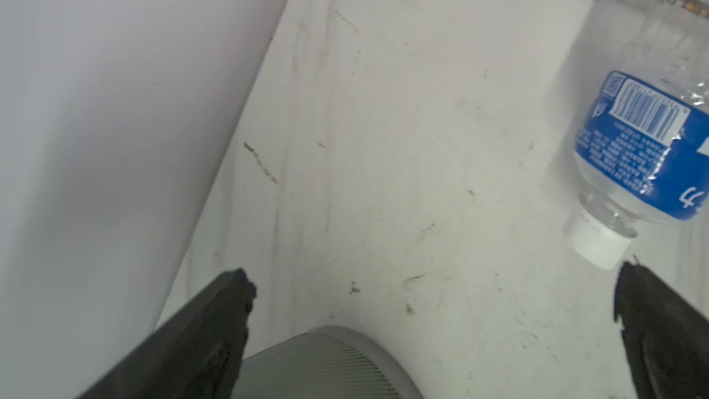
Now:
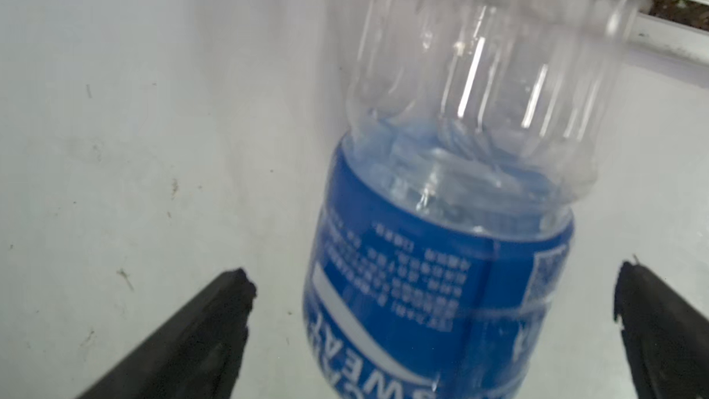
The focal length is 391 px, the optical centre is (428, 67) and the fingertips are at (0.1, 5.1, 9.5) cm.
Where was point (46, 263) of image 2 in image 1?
[414, 171]
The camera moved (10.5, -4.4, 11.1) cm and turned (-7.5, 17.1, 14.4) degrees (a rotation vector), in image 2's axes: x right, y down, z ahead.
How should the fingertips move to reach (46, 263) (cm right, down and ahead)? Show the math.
Match in image 1: (414, 171)
Lens distortion: small
With the camera's turn undone = (414, 171) rotated by (7.5, -17.1, -14.4) degrees = (317, 137)
Disparity in x = 317 − 46 = 271 px
Pixels from centre = 317 − 428 = -111 px
Depth = (focal length × move right − pixels from centre × move ahead) / disparity = (391 × 10.5 − (-111) × 11.1) / 271 = (4105.5 − (-1232.1)) / 271 = 5337.6 / 271 = 19.7 cm
Right of the camera ≈ -19.3 cm
Down from the camera ≈ 9.3 cm
Offset = (right, down, depth) − fingertips = (-19.3, 9.3, 19.7) − (0.1, 5.1, 9.5) = (-19.4, 4.2, 10.2) cm
If I closed now, would that point be between the fingertips? no
